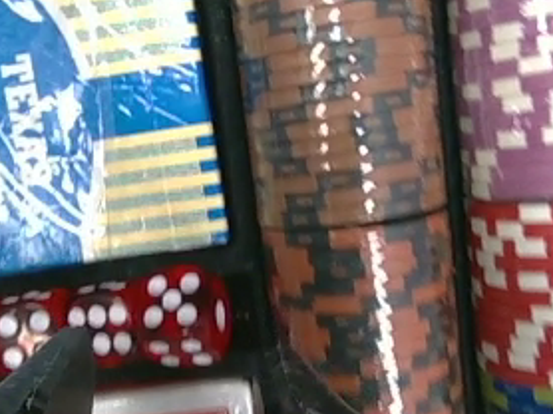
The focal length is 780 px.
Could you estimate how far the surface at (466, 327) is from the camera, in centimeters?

17.5 centimeters

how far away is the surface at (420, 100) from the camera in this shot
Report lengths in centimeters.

15.4 centimeters

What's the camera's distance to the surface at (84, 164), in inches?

6.5 inches

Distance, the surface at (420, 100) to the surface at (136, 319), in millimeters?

76 millimeters

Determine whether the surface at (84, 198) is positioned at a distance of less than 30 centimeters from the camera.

yes

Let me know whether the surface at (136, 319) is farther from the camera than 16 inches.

no

